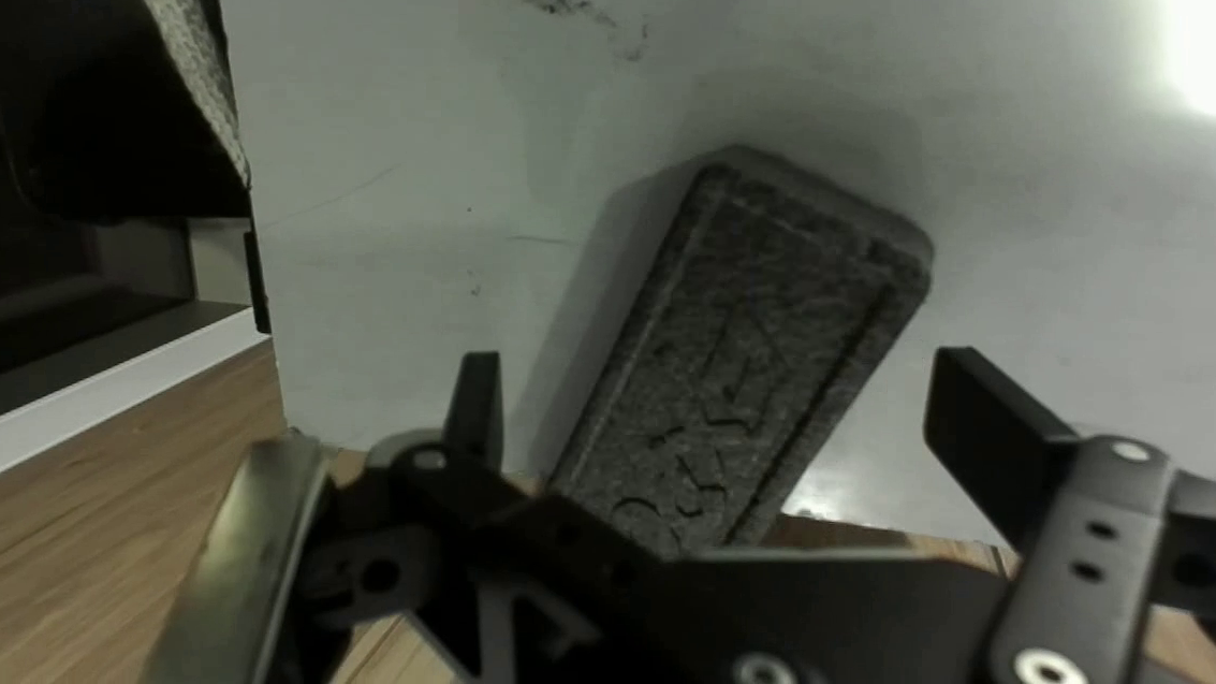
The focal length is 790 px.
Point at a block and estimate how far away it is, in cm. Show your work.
Pixel: (740, 340)
Edge pixels: (630, 310), (841, 416)
Apparent span = sqrt((841 - 630)**2 + (416 - 310)**2) = 236 px
Actual span ~ 5.0 cm
Distance = focal length * actual span / apparent span = 790 * 5.0 / 236 = 16.7 cm
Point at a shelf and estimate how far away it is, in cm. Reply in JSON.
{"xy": [375, 127], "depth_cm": 21.1}
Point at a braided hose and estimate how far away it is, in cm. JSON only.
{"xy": [179, 34], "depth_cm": 23.3}
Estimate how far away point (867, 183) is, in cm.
17.6
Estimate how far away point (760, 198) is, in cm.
15.9
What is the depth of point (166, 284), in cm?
140.5
